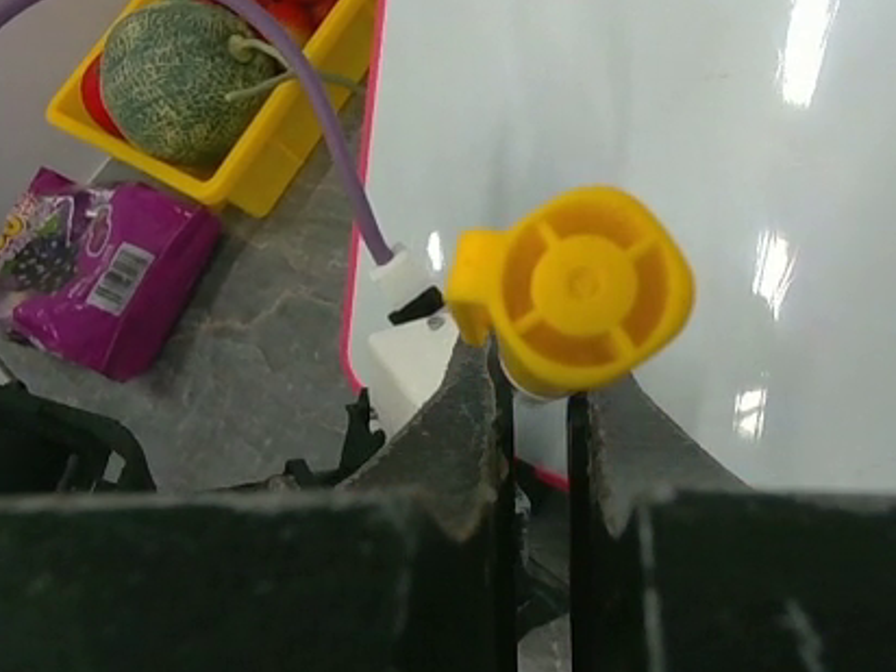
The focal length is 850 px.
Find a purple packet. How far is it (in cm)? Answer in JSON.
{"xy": [90, 272], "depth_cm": 56.9}
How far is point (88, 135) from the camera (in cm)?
65.8
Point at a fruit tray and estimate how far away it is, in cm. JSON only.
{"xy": [272, 148], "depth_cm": 60.3}
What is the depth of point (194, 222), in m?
0.596
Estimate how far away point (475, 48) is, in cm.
42.2
